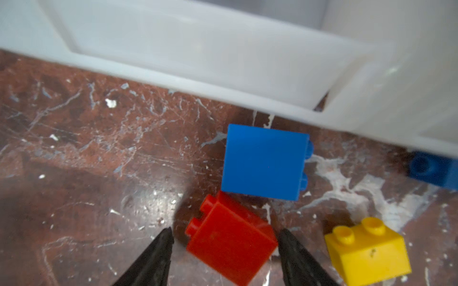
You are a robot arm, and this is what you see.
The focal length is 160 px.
Q: Looking through the back of a transparency of this image, is the loose red lego at (230, 245) on the left or right of the loose yellow lego at (366, 252)?
A: right
Q: On a mirror-reversed display of this view, which side of the loose blue lego at (262, 161) would the loose yellow lego at (366, 252) show up on, left or right?
A: left
Q: Moving your eyes upward from the bottom of the picture, which do you hit first: the loose red lego at (230, 245) or the loose blue lego at (262, 161)?
A: the loose red lego
